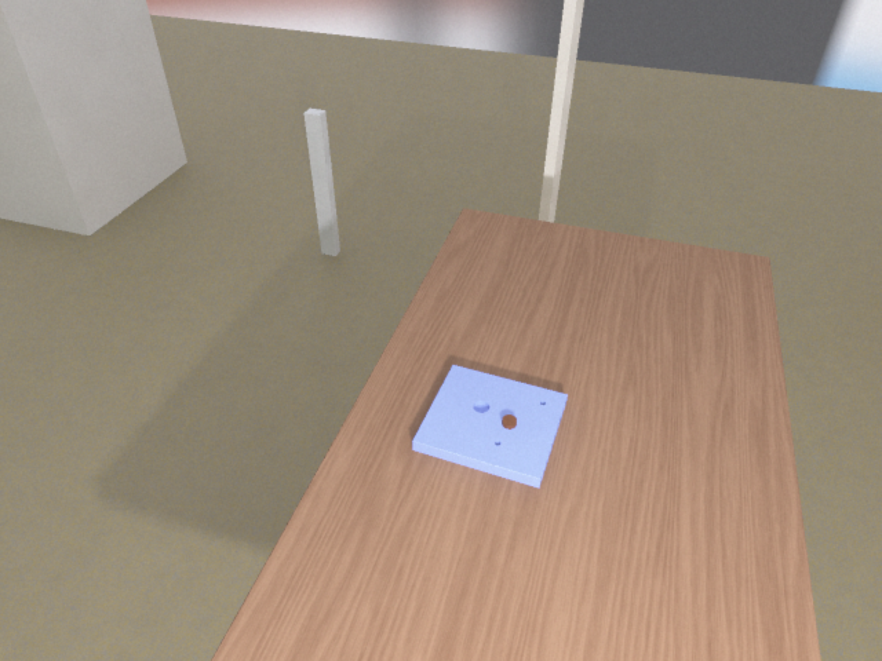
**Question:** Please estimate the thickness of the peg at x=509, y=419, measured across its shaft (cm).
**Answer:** 2

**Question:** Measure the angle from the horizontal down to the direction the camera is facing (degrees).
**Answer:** 40

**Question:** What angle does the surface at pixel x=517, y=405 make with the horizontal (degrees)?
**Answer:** 0

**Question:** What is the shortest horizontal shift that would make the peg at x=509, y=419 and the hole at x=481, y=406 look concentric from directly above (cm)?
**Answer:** 5

